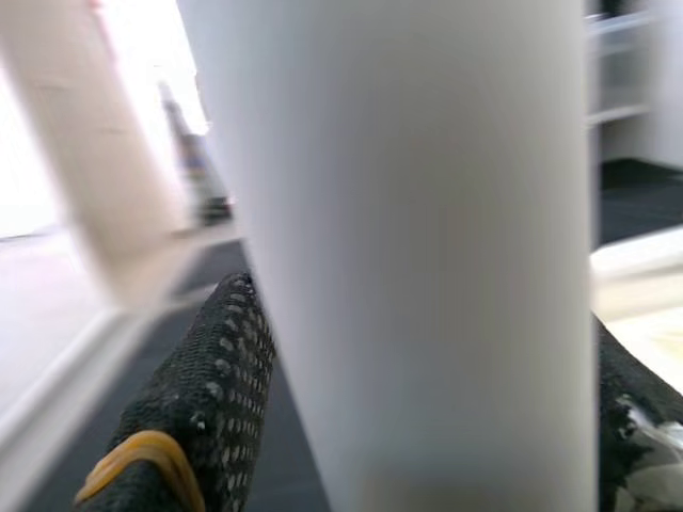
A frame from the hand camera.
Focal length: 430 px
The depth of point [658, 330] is 29 cm.
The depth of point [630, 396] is 6 cm.
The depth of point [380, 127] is 5 cm.
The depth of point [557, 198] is 5 cm.
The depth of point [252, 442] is 7 cm.
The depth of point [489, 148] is 4 cm.
